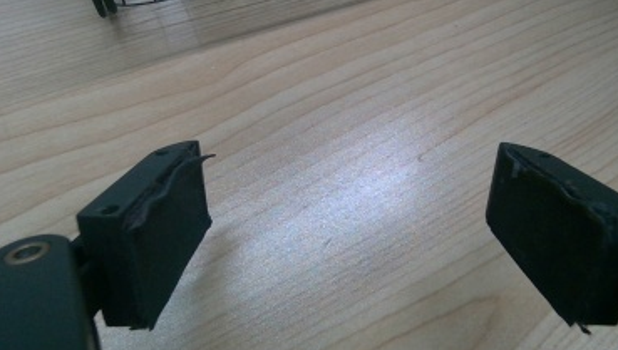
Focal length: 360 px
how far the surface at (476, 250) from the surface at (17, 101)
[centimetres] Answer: 17.9
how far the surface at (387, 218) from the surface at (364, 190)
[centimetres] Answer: 1.3
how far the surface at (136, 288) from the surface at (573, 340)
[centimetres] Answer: 12.6
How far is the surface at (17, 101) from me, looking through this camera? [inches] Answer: 5.6
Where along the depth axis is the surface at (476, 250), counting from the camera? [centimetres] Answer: 12.4
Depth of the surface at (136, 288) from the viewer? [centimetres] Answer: 7.0
